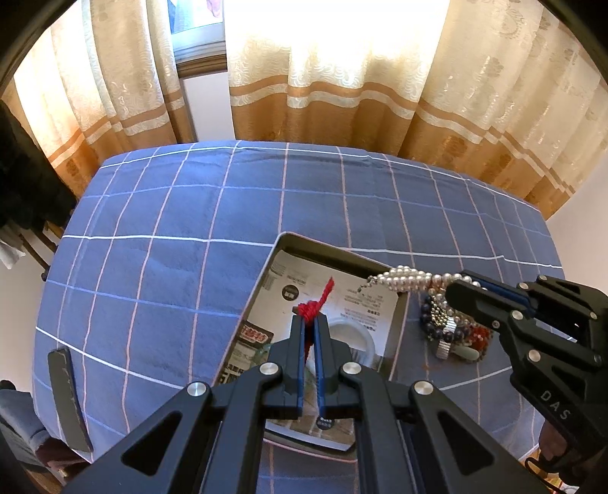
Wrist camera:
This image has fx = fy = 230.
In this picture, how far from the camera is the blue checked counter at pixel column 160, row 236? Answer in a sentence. The estimated depth of the blue checked counter at pixel column 160, row 236 from the camera is 27.6 cm.
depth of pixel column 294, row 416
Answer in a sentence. As far as I can tell, pixel column 294, row 416 is 6.7 cm from the camera.
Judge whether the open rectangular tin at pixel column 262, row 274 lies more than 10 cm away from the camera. Yes.
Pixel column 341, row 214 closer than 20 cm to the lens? No.
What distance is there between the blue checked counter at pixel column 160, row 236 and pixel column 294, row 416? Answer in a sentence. Taking depth into account, the blue checked counter at pixel column 160, row 236 and pixel column 294, row 416 are 30.1 cm apart.
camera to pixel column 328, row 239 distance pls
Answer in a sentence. Pixel column 328, row 239 lies at roughly 29.6 cm from the camera.
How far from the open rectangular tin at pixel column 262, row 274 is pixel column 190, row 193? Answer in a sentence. The distance from pixel column 190, row 193 to the open rectangular tin at pixel column 262, row 274 is 19.6 cm.
